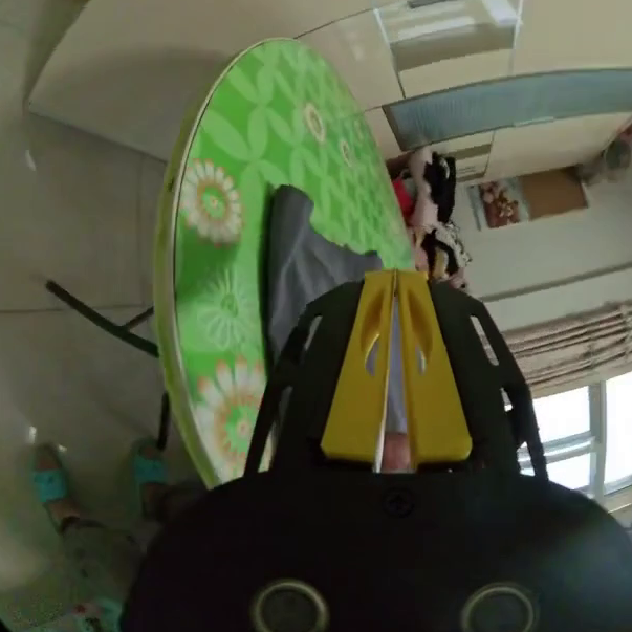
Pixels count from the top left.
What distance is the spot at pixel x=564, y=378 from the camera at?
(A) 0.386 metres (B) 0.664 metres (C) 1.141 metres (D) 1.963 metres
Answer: D
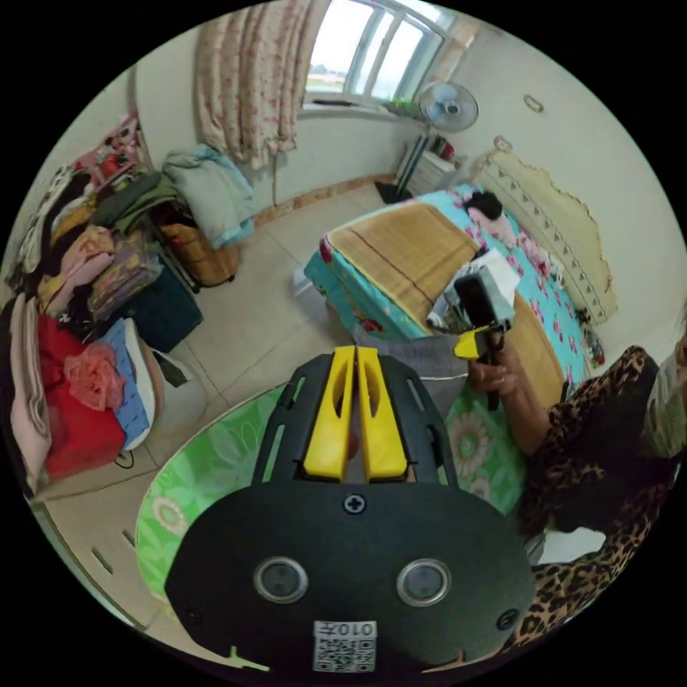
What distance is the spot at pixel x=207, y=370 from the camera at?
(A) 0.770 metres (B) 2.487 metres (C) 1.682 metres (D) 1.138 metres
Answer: D
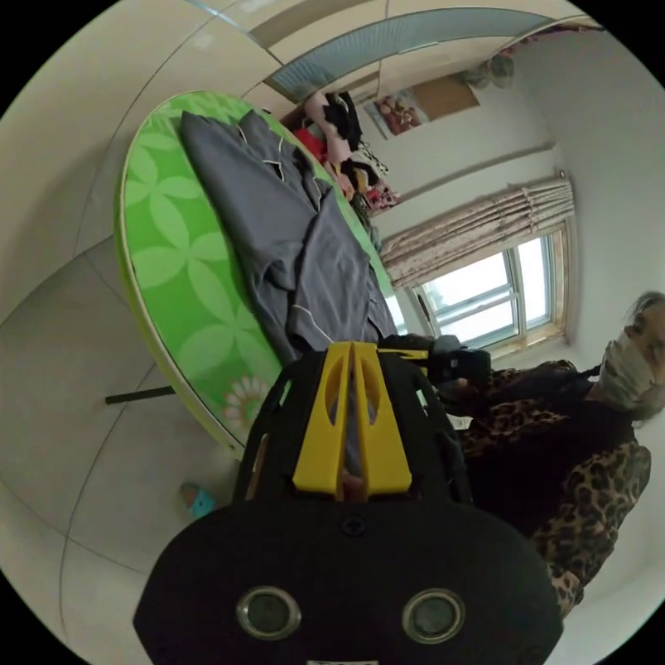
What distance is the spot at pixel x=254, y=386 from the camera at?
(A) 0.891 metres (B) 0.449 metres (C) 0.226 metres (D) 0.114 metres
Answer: C
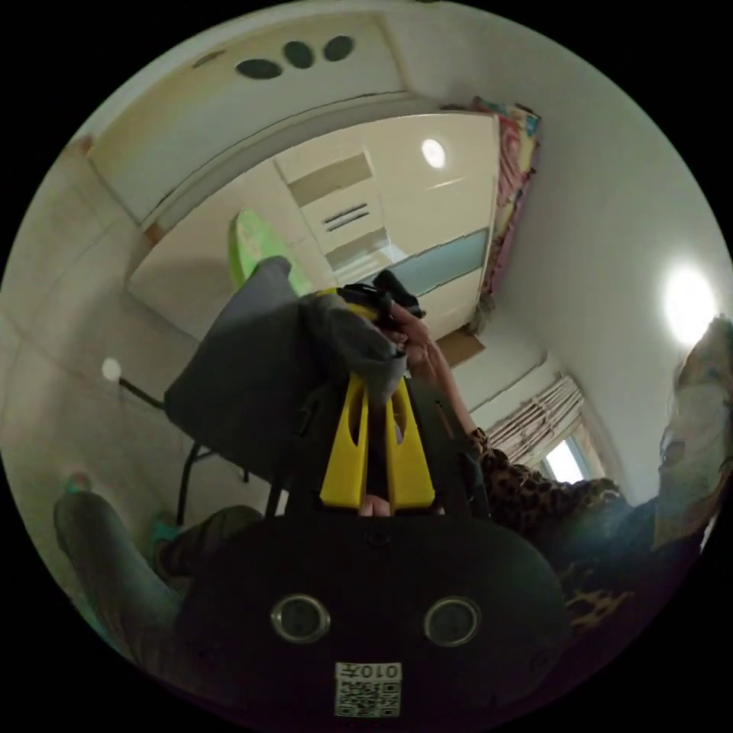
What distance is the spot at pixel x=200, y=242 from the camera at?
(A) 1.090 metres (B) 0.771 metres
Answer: B
